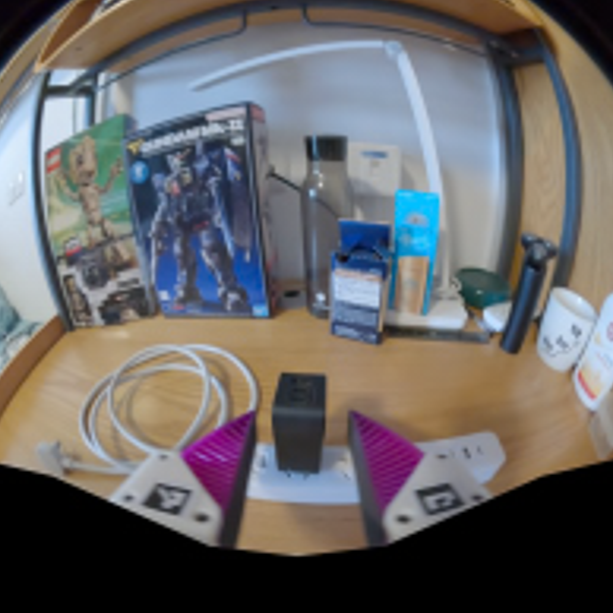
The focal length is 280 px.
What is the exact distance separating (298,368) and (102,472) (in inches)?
9.99

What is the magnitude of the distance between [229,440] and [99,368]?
1.065 feet

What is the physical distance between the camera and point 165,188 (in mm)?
305

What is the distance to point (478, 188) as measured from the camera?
435 millimetres

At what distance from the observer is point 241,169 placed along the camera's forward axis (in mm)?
293

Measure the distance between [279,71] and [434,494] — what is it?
57.7cm

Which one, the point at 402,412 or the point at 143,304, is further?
the point at 143,304

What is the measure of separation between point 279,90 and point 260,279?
1.155ft

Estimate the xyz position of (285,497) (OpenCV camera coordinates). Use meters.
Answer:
(-0.014, 0.143, 0.170)

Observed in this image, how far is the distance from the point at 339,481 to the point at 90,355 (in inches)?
15.89

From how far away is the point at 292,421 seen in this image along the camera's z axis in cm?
14.6

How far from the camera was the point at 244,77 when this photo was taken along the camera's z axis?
36.4cm

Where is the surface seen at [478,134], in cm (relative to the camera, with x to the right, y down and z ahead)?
(34.3, -33.7, 37.8)

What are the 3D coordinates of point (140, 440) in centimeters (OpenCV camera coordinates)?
(-16.6, 13.6, 21.6)

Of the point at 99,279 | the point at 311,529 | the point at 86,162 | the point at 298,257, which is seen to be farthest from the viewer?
the point at 298,257

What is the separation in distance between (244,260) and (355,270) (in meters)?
0.147

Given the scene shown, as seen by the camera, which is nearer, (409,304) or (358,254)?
(358,254)

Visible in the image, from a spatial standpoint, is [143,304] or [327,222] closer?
[327,222]

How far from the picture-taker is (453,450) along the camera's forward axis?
0.570 feet

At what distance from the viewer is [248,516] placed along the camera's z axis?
0.160 m

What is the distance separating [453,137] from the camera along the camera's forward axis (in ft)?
1.288

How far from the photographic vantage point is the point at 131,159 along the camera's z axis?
28.0 cm

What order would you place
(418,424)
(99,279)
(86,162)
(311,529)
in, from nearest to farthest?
(311,529), (418,424), (86,162), (99,279)
